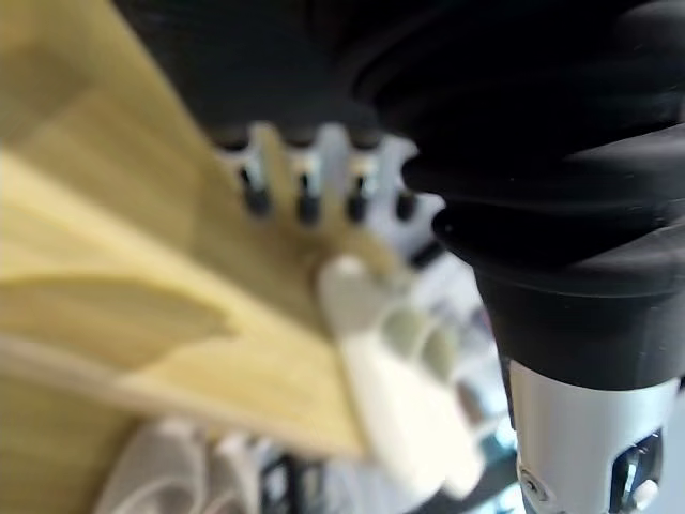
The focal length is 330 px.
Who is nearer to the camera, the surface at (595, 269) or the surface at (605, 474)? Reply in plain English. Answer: The surface at (595, 269) is closer to the camera.
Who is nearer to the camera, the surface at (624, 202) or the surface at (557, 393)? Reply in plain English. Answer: The surface at (624, 202) is closer to the camera.
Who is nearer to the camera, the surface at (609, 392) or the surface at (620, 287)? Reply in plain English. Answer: The surface at (620, 287) is closer to the camera.
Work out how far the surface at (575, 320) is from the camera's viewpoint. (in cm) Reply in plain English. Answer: Around 7.9 centimetres.
